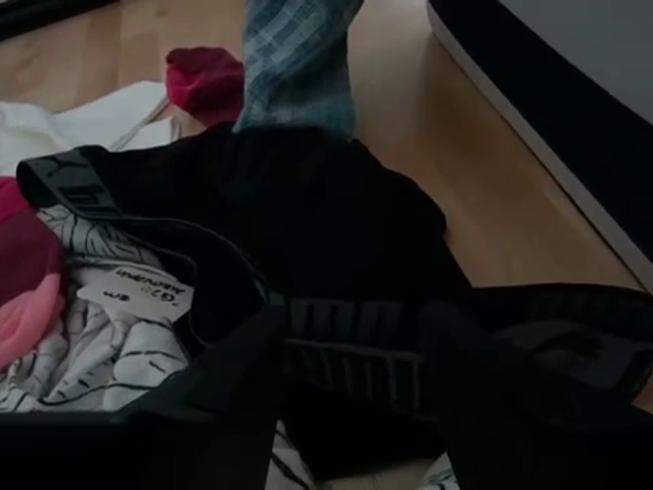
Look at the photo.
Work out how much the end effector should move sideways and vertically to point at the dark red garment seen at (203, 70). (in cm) 9.0 cm left; 6.5 cm up.
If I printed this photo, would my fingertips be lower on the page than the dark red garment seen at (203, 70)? Yes.
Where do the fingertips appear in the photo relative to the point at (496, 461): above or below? Above.
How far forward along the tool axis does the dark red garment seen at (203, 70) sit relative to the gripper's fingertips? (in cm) Approximately 27.1 cm.
